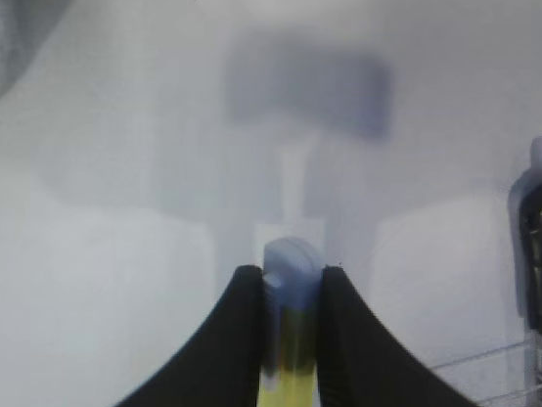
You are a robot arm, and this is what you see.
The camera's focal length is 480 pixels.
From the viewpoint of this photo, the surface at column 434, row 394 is 7.0 cm away.
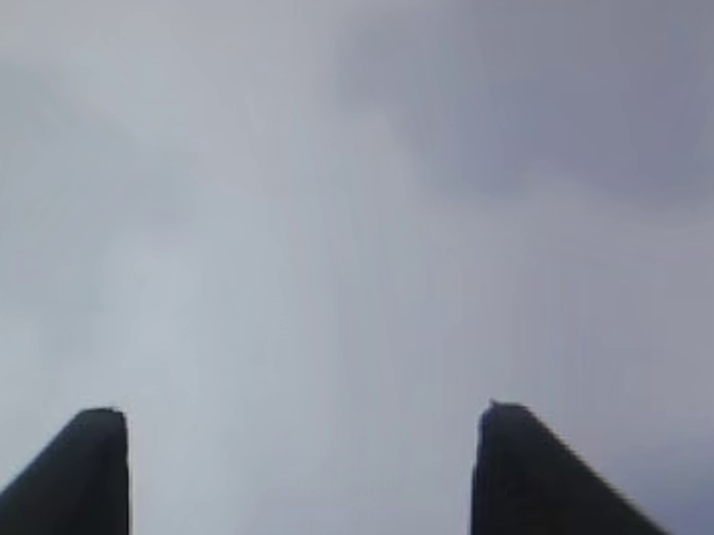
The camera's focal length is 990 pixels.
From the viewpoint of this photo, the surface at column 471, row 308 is 25.4 cm away.
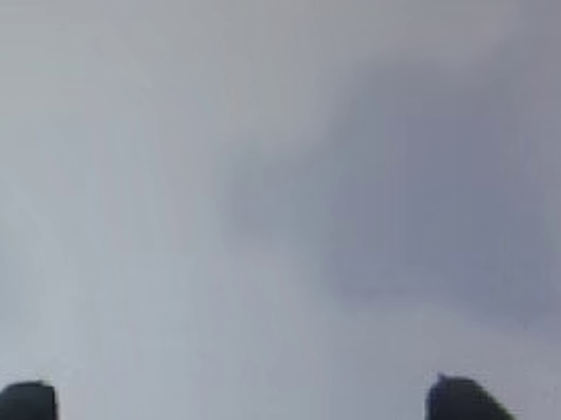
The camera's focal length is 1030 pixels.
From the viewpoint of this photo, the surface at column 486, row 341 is 28.1 cm away.
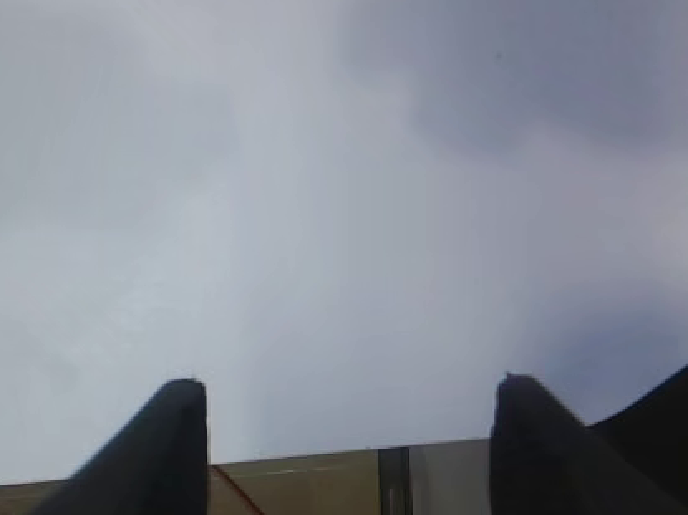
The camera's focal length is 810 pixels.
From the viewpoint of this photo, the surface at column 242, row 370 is 25.2 cm away.
